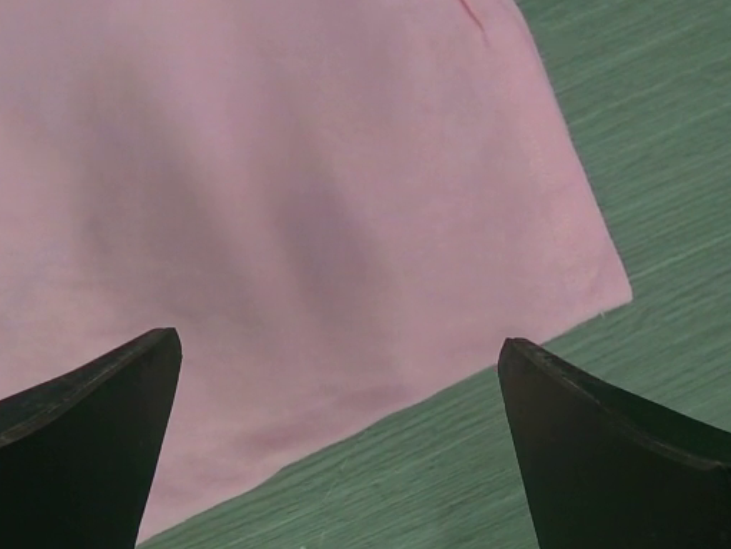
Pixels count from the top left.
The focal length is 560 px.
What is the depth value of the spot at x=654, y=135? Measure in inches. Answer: The spot at x=654, y=135 sits about 8.8 inches away.
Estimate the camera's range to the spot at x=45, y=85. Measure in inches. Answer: It's 7.7 inches away.
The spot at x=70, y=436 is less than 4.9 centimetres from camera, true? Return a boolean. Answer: false
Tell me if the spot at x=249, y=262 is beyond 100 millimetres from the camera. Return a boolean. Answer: true
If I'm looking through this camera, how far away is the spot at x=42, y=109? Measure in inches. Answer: Maybe 7.8 inches.
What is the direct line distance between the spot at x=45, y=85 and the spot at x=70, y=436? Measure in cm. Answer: They're about 15.6 centimetres apart.
